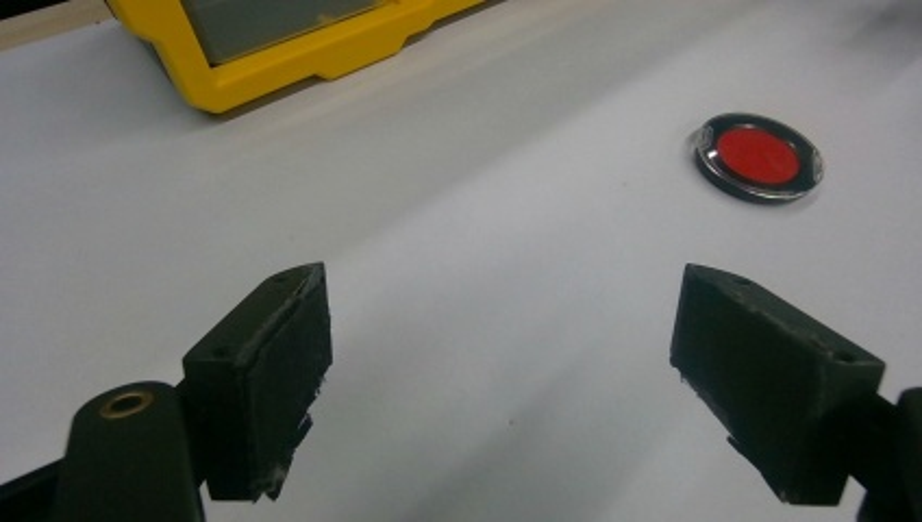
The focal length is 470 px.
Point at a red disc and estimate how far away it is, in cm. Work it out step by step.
Position in the image: (759, 157)
Edges: (719, 143), (799, 169)
Span in the image = √((799 − 719)² + (169 − 143)²) = 84 px
Actual span ≈ 4.1 cm
Distance = focal length × actual span / span in the image = 470 × 4.1 / 84 = 22.9 cm
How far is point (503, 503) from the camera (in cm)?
15.7
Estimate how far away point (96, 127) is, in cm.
25.7
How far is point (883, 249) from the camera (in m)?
0.22
